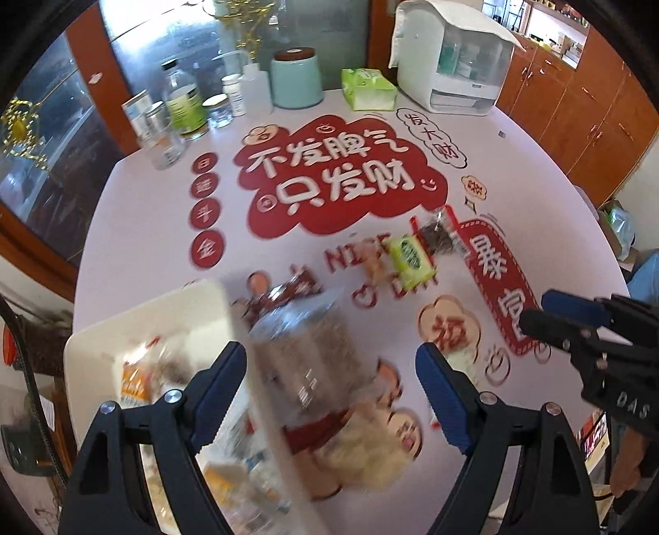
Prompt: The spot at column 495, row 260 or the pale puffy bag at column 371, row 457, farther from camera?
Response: the spot at column 495, row 260

